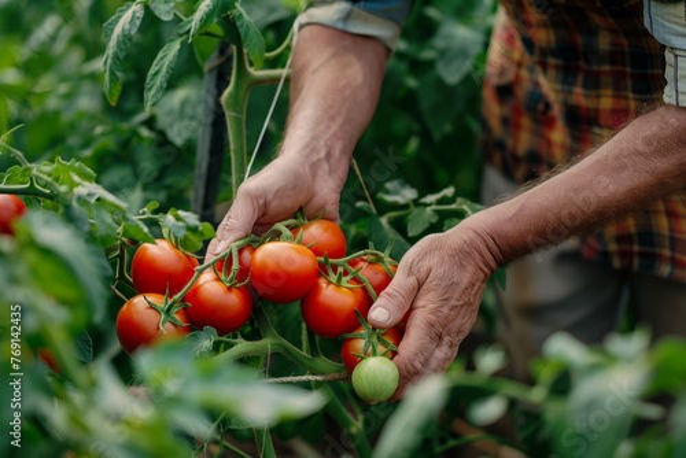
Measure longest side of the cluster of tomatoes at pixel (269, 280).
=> The span of the cluster of tomatoes at pixel (269, 280) along its longest direction is 0.25m.
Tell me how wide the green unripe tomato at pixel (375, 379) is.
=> The real width of the green unripe tomato at pixel (375, 379) is roughly 0.04m.
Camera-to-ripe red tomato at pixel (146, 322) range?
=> The distance from the camera to the ripe red tomato at pixel (146, 322) is 1.31m.
